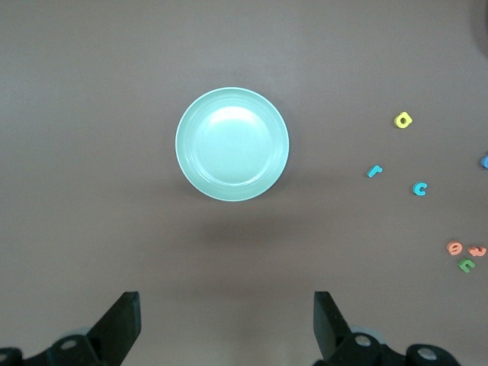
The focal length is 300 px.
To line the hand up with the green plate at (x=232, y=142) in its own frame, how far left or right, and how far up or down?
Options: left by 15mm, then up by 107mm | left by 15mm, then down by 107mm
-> left by 15mm, then up by 107mm
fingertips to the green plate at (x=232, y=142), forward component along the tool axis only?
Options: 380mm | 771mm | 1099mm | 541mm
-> 380mm
